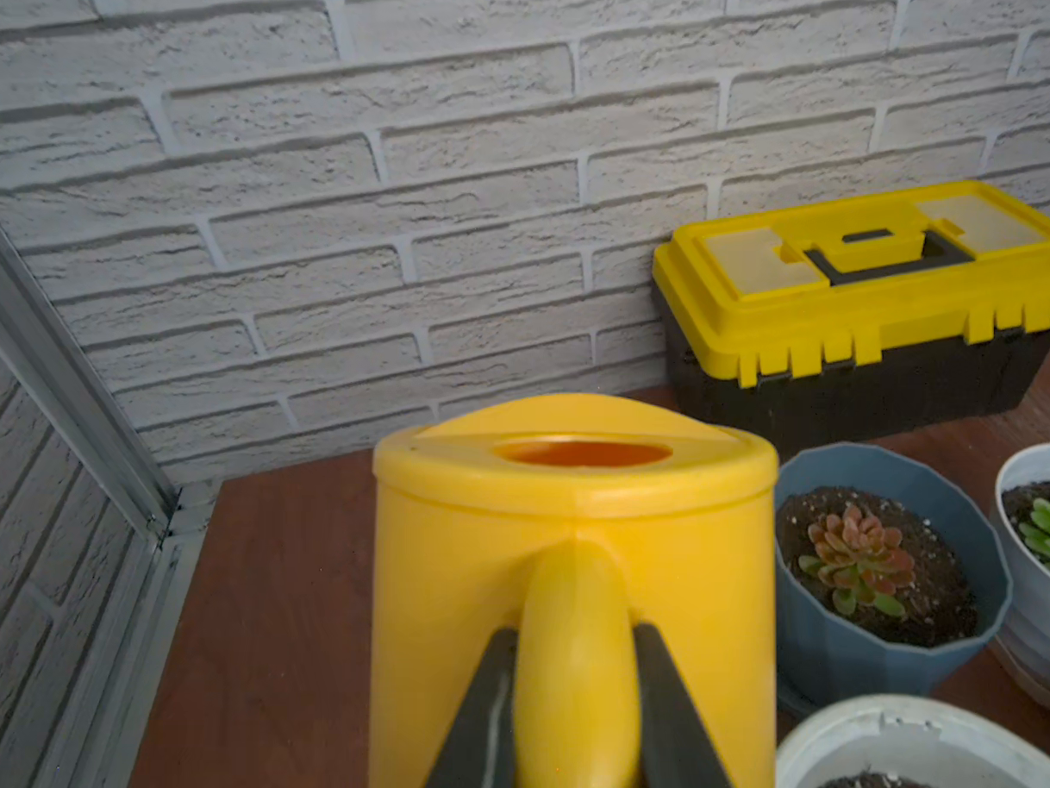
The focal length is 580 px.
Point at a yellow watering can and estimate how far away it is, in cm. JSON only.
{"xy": [576, 566], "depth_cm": 7.4}
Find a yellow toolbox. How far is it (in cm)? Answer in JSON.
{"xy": [875, 315], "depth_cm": 48.1}
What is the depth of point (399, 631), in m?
0.092
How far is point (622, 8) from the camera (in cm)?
49.0
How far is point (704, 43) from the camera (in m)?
0.520
